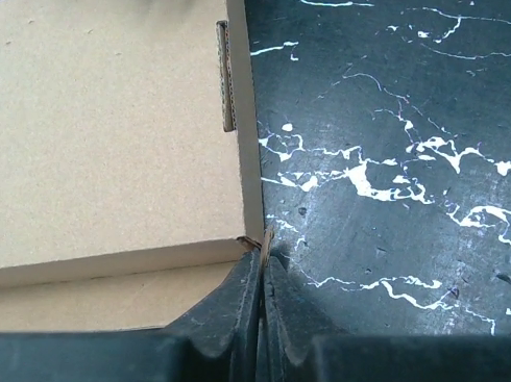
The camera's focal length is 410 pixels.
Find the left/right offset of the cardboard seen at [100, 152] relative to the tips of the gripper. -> Left 6.2 centimetres.
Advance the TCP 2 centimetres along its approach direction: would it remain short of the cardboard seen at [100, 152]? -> Yep.
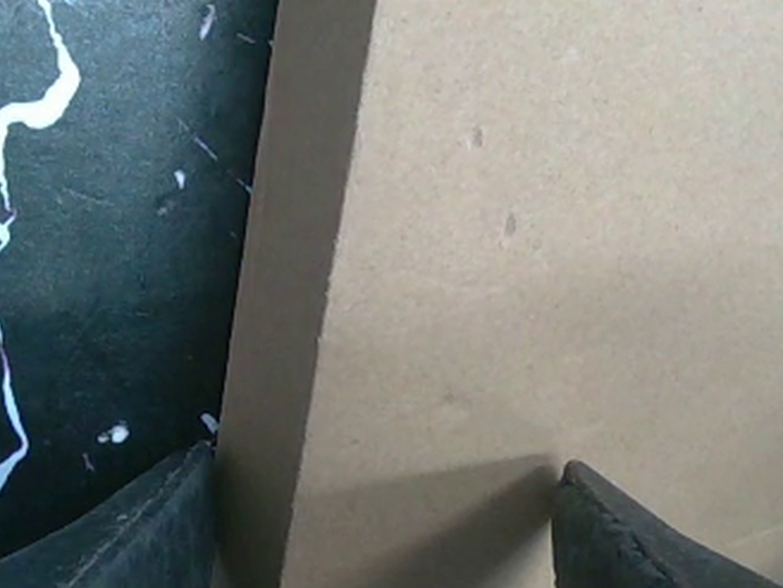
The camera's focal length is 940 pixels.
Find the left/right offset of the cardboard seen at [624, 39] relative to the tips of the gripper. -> Right 3.5 centimetres.
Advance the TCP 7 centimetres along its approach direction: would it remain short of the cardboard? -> Nope.
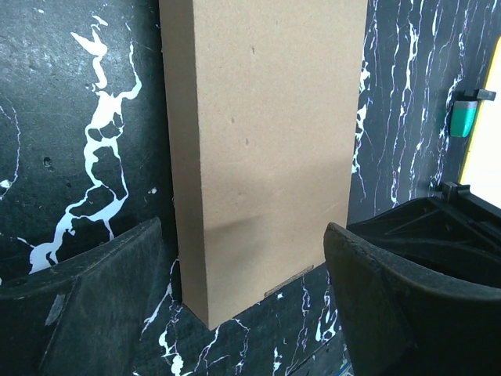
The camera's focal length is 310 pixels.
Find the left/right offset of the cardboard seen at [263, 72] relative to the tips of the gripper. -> Right 1.0 centimetres.
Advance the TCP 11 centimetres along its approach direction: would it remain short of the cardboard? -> Nope.
